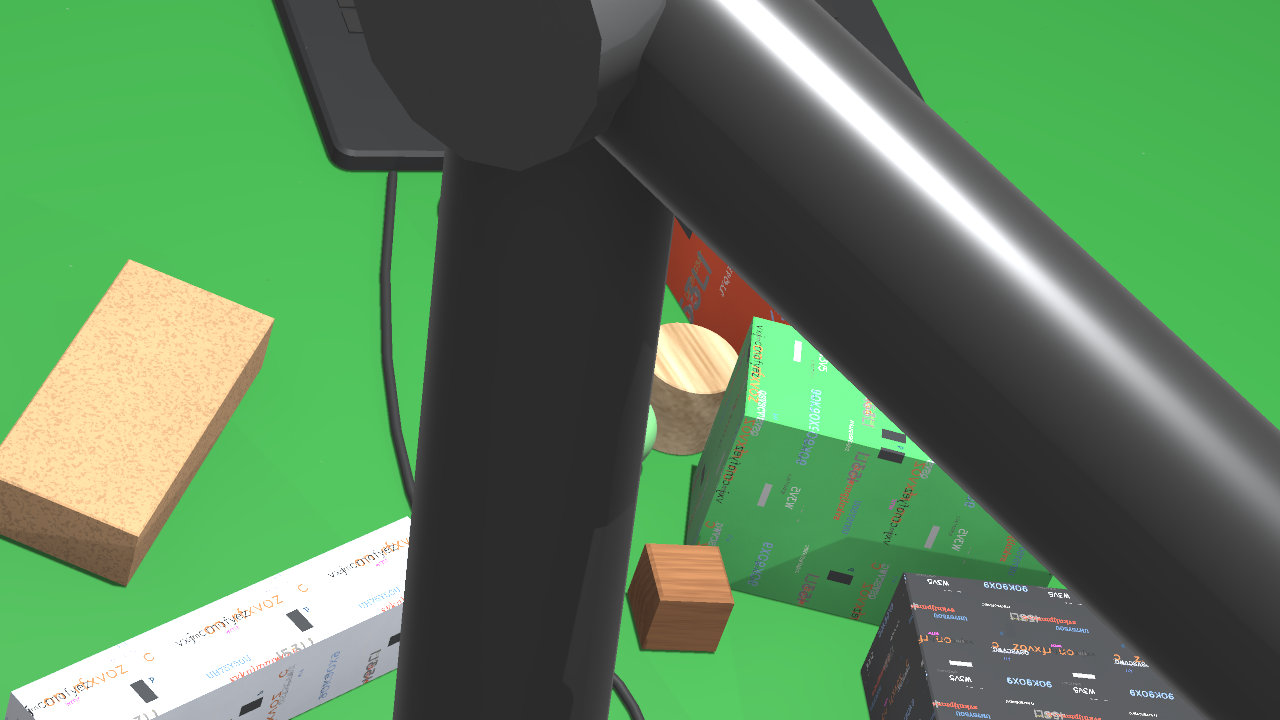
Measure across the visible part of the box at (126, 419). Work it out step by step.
True size ≈ 7.2 cm
Edge pixels: (50, 372), (200, 465)
Size in the image = √((200 - 50)² + (465 - 372)²) = 176 px
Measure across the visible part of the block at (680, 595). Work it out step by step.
True size ≈ 4.3 cm
Edge pixels: (678, 649), (683, 545)
Size in the image = √((683 - 678)² + (649 - 545)²) = 104 px
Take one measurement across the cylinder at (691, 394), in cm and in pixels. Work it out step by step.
True size ≈ 5.6 cm
Edge pixels: (683, 454), (700, 327)
Size in the image = √((700 - 683)² + (454 - 327)²) = 128 px
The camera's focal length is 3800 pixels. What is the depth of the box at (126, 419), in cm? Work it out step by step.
Distance = focal length × true size / size in the image = 3800 × 7.2 / 176 = 155.5 cm
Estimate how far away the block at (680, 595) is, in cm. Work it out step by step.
Distance = focal length × true size / size in the image = 3800 × 4.3 / 104 = 157.1 cm
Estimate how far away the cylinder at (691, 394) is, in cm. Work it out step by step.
Distance = focal length × true size / size in the image = 3800 × 5.6 / 128 = 166.2 cm
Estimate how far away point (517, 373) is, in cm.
101.3
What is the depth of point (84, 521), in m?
1.500
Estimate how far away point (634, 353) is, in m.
1.022
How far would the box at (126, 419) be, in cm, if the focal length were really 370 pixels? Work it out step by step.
Distance = focal length × true size / size in the image = 370 × 7.2 / 176 = 15.1 cm
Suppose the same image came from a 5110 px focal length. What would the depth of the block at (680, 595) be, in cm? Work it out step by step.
Distance = focal length × true size / size in the image = 5110 × 4.3 / 104 = 211.3 cm
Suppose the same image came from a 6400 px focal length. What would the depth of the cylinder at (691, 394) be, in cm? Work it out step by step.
Distance = focal length × true size / size in the image = 6400 × 5.6 / 128 = 280.0 cm
